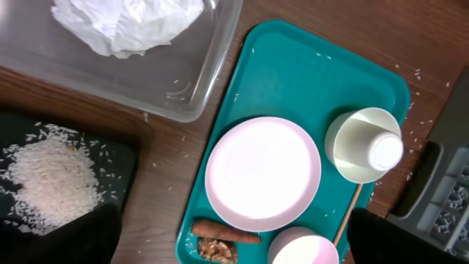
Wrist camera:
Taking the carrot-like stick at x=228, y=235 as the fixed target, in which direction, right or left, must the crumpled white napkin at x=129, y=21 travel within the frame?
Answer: right
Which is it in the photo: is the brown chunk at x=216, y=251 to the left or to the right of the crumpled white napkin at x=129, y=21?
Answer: right
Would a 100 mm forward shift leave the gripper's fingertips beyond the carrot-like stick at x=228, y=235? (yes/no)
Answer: no
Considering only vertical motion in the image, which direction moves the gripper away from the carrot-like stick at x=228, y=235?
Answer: up
